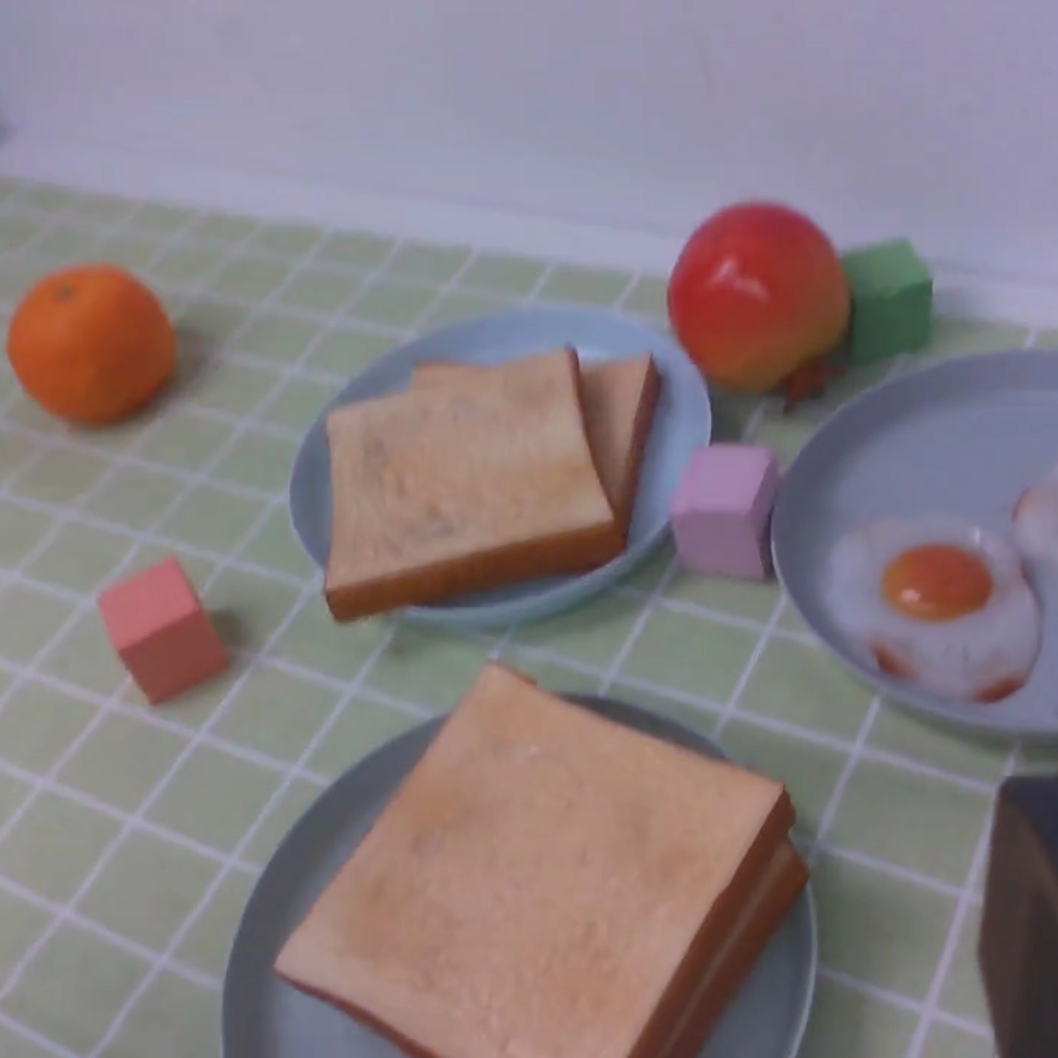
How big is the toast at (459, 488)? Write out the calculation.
Real span ~ 10.9 cm
Edges: (332, 520), (592, 455)
Span in the image = sqrt((592 - 332)**2 + (520 - 455)**2) = 268 px
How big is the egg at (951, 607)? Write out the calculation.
Real span ~ 7.6 cm
Edges: (830, 580), (1041, 627)
Span in the image = sqrt((1041 - 830)**2 + (627 - 580)**2) = 216 px
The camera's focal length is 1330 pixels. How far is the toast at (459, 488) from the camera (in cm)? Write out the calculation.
Depth = focal length * real span / span in the image = 1330 * 10.9 / 268 = 54.1 cm
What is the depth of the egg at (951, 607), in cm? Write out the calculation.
Depth = focal length * real span / span in the image = 1330 * 7.6 / 216 = 46.8 cm
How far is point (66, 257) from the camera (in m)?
0.809
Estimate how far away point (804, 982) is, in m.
0.387
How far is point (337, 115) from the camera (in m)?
0.751
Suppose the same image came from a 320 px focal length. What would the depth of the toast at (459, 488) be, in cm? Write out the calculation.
Depth = focal length * real span / span in the image = 320 * 10.9 / 268 = 13.0 cm
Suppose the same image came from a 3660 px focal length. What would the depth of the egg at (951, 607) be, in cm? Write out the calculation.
Depth = focal length * real span / span in the image = 3660 * 7.6 / 216 = 128.8 cm
